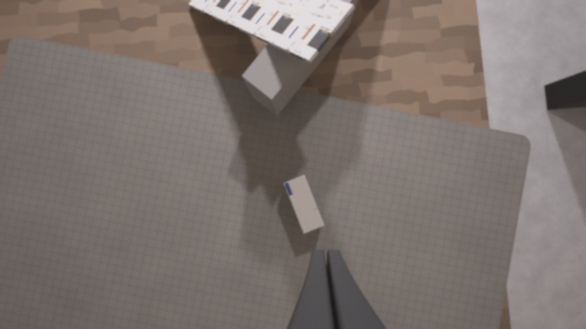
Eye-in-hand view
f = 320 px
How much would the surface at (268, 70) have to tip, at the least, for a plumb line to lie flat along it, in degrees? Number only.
90
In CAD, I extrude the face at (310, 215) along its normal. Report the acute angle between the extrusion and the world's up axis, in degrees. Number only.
0
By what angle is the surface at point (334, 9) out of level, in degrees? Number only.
33
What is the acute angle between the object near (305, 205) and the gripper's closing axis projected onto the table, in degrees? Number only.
68
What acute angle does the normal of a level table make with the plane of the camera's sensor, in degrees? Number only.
88
